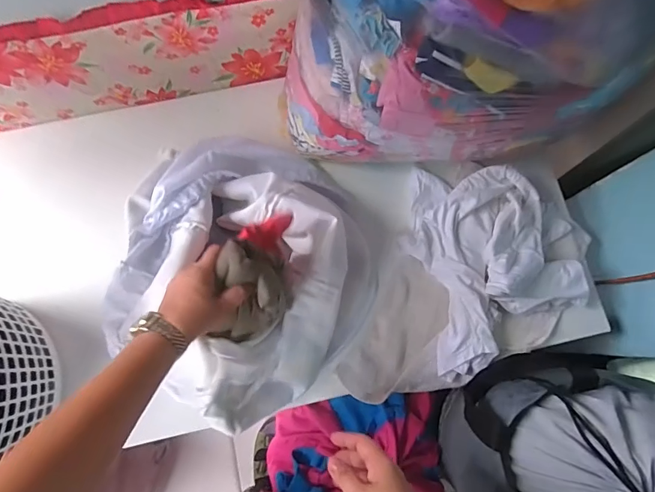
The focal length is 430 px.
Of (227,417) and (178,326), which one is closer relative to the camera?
(178,326)

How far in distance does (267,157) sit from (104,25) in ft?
0.971

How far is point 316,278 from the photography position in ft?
2.023

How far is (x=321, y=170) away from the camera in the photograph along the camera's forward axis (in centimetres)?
75.1

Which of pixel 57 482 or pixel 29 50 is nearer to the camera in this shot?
pixel 57 482

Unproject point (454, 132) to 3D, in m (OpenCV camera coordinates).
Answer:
(0.182, -0.161, 0.607)

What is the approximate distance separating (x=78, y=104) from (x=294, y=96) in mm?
406

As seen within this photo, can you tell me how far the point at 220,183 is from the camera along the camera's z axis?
68.7 cm

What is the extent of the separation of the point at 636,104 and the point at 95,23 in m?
0.797

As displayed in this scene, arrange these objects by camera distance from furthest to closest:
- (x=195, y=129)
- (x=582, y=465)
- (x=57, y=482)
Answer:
(x=195, y=129), (x=582, y=465), (x=57, y=482)

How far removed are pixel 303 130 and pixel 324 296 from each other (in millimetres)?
276

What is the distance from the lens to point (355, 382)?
70.4cm

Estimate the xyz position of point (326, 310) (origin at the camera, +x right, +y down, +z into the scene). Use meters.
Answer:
(-0.002, 0.095, 0.623)

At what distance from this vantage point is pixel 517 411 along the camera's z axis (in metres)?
0.535

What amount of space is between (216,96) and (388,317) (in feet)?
1.765

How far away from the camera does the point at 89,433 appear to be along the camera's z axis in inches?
14.50

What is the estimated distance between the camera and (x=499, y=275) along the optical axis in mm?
679

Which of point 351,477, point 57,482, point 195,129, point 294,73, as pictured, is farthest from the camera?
point 195,129

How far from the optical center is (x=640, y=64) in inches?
19.84

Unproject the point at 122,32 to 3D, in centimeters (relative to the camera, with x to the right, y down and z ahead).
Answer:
(-30.1, -31.4, 62.5)

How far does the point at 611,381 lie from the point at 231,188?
60.1 cm

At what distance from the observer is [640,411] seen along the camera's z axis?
0.499 m
